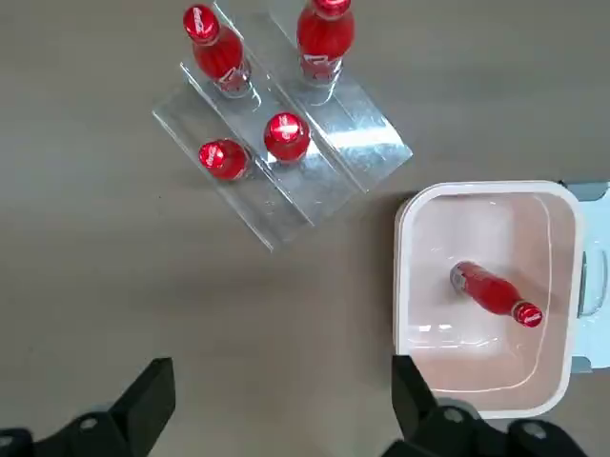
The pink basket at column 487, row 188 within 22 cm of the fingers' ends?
No

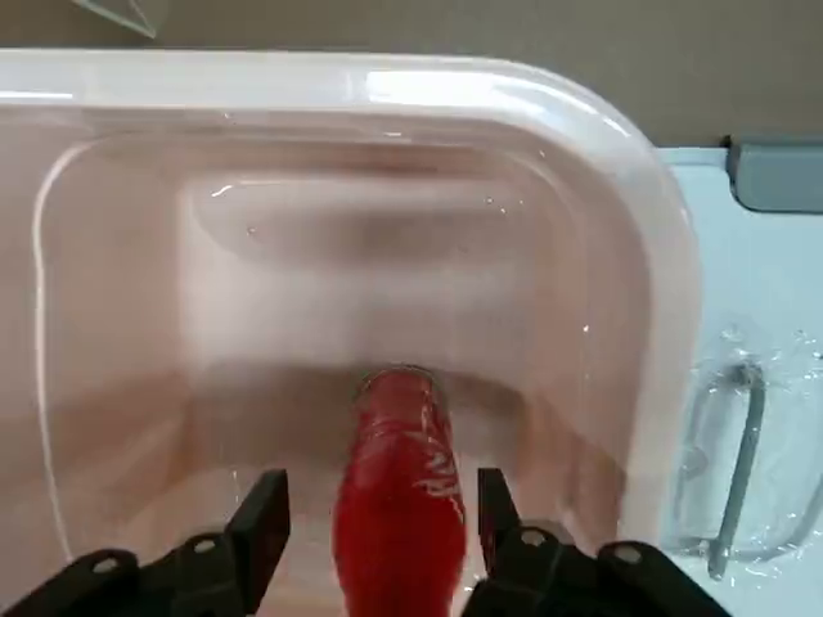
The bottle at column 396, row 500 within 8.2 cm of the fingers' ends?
Yes

